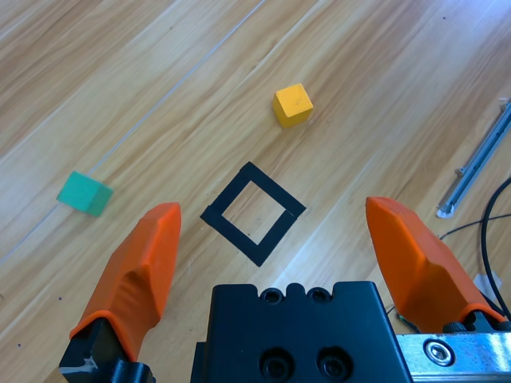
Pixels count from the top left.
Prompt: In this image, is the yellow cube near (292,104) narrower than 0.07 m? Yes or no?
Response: Yes.

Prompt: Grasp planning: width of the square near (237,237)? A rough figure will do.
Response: 0.10 m.

